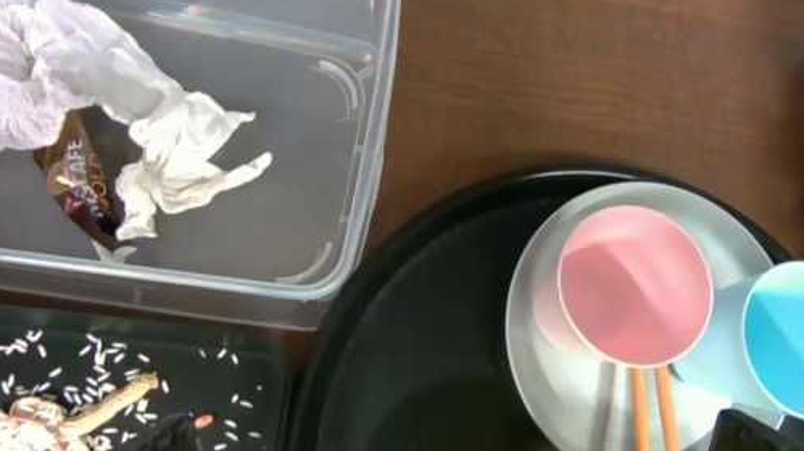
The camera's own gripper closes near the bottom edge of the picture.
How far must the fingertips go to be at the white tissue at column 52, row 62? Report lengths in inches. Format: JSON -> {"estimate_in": 12.2}
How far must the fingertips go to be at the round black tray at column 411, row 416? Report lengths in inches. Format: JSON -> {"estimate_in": 8.5}
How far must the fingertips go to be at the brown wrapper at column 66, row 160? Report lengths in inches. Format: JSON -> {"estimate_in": 11.1}
